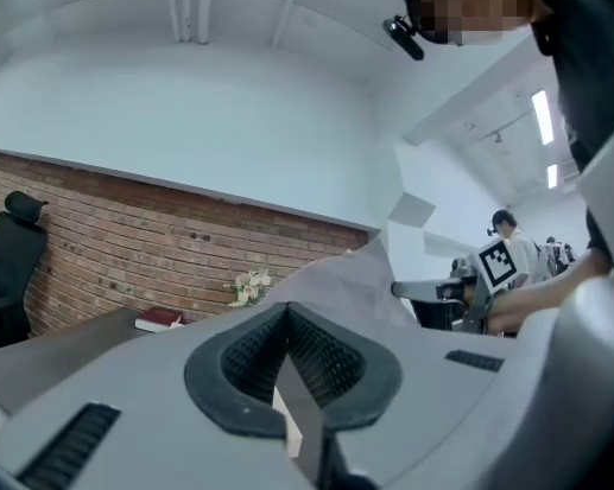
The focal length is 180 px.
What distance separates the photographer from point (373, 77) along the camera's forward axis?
141.3 cm

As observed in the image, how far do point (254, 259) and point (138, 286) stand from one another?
657 mm

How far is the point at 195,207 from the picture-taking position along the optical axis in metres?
0.871

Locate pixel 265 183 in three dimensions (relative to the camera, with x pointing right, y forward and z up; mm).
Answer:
(-224, 914, 335)

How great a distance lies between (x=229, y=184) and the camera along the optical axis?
0.832m

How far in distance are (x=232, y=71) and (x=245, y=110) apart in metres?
0.462

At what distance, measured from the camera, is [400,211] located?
1160mm

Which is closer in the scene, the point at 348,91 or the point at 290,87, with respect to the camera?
the point at 290,87

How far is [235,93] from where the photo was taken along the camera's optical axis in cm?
89.3

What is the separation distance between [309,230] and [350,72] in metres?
1.886

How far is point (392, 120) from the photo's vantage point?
126.4 centimetres

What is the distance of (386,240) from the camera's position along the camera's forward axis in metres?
1.172

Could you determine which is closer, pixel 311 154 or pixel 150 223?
pixel 150 223

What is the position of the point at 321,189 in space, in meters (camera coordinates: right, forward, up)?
(0.091, 1.057, 0.339)

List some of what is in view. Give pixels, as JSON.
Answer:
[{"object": "sheet", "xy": [350, 275]}]

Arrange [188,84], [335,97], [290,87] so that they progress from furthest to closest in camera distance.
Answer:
[335,97] → [290,87] → [188,84]

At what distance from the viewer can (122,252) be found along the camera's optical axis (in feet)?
2.230

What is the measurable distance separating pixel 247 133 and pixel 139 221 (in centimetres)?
81.2
